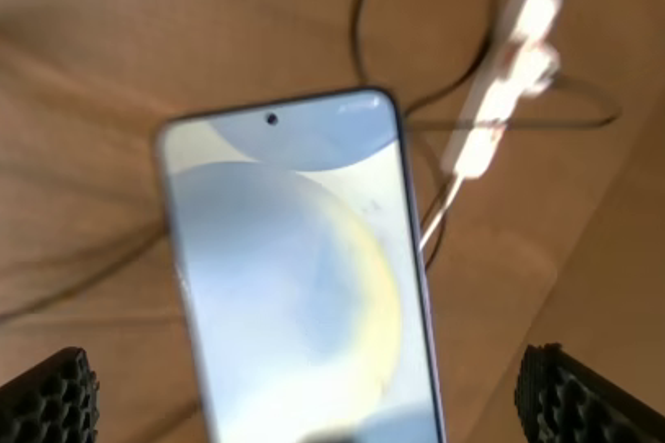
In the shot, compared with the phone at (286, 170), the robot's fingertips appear lower.
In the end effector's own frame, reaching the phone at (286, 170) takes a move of 0.002 metres to the left, 0.007 metres up and 0.075 metres forward.
